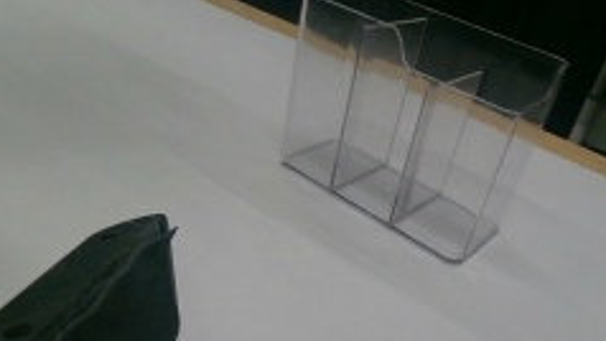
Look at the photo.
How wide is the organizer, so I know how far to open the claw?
About 127 millimeters
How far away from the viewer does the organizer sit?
About 254 millimeters
